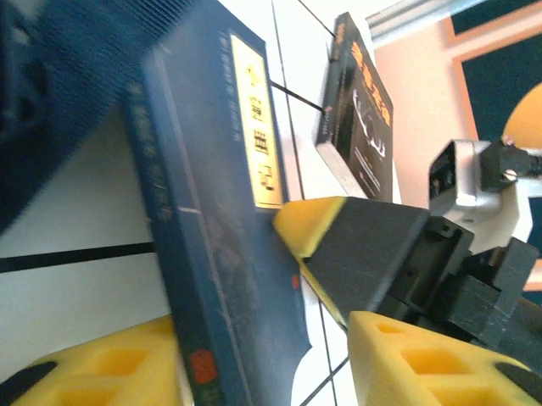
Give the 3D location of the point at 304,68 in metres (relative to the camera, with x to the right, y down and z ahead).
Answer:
(0.028, -0.112, 0.278)

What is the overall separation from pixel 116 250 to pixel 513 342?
15.8 cm

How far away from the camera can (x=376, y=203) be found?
0.148 meters

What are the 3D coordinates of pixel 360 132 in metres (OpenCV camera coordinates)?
(0.086, -0.068, 0.324)

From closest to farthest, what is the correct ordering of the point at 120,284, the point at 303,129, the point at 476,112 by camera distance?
the point at 120,284, the point at 303,129, the point at 476,112

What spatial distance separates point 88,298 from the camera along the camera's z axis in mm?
104

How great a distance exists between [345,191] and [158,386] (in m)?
0.260

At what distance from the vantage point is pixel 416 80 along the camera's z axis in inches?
21.48

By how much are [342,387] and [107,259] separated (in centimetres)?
19.5

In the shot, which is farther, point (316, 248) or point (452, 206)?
point (452, 206)

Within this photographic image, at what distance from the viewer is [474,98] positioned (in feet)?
1.651

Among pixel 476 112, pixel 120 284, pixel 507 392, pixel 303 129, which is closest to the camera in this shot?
pixel 507 392

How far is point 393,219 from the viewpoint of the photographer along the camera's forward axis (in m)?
0.143

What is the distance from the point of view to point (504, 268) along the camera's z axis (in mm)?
124

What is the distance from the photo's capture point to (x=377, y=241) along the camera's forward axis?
142 mm

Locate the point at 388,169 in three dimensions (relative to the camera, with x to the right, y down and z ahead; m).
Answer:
(0.134, -0.039, 0.385)

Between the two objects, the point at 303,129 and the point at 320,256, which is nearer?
the point at 320,256

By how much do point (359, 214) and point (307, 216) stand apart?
2.4cm

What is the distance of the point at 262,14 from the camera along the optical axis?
0.767ft

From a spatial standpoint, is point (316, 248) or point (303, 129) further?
point (303, 129)

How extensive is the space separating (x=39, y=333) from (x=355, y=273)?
0.362 ft

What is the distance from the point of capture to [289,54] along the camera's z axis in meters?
0.259
